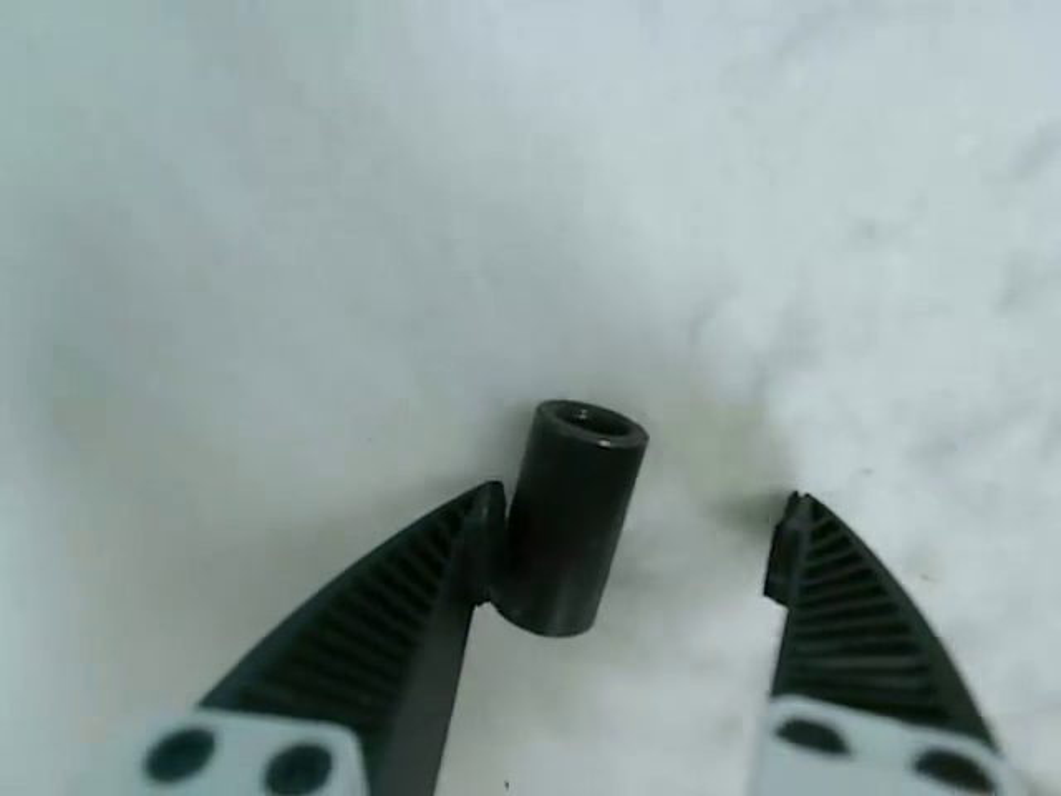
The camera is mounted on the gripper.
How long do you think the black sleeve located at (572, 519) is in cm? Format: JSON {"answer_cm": 4.2}
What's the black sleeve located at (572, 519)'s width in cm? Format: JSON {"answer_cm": 2.0}
